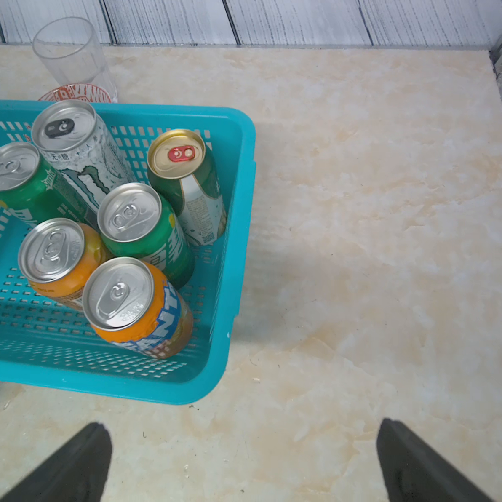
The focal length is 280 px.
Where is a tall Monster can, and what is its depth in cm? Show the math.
Pixel: (72, 137)
Edges: (58, 169), (108, 130)
Apparent size = sqrt((108 - 58)^2 + (169 - 130)^2) = 63 px
Actual size ≈ 5.1 cm
Depth = focal length * actual size / apparent size = 280 * 5.1 / 63 = 22.7 cm
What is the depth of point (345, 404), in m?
0.274
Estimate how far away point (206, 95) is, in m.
0.434
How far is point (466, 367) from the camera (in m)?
0.278
